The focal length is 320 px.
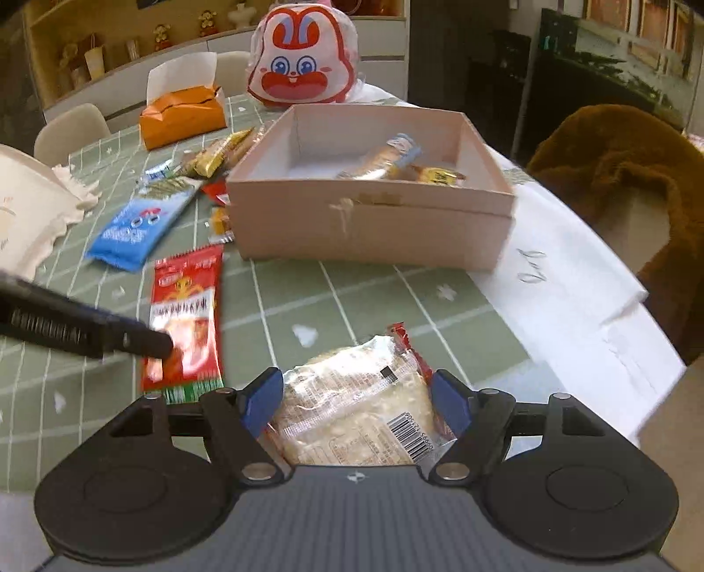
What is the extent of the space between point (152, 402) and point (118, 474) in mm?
34

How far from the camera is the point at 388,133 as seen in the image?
13.60 inches

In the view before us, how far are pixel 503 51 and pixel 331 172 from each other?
7.302ft

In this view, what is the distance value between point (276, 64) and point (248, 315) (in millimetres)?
494

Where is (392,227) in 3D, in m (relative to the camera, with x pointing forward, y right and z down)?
(0.220, 0.025, -0.047)

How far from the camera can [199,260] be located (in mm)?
235

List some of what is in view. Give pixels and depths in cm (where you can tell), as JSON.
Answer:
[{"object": "rabbit-face bag", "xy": [304, 61], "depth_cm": 45.6}, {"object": "clear-wrapped rice cracker pack", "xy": [352, 414]}, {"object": "pink box", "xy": [370, 219], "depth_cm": 21.6}, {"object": "brown plush coat", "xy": [615, 176], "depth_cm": 42.6}]

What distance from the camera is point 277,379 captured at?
0.403 ft

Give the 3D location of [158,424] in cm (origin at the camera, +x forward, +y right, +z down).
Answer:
(6.7, -4.9, 3.2)

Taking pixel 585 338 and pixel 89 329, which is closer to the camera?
pixel 89 329

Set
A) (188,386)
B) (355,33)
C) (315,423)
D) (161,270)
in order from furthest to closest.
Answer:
(355,33) > (161,270) > (188,386) > (315,423)

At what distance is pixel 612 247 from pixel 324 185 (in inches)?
22.76

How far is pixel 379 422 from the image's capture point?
0.120m

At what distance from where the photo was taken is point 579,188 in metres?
0.518

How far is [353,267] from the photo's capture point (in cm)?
24.0

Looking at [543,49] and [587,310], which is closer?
[587,310]

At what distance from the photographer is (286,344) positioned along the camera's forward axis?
0.199 metres

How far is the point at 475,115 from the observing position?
2.019 meters
